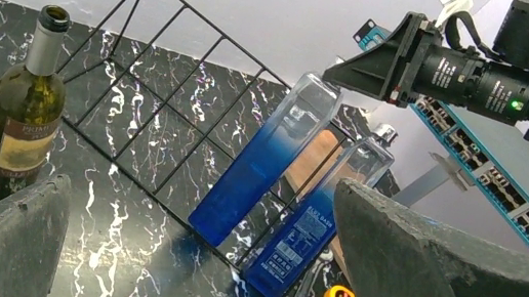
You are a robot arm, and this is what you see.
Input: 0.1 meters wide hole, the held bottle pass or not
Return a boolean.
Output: True
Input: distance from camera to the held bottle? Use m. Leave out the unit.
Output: 0.583
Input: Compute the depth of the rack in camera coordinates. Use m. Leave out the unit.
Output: 0.885
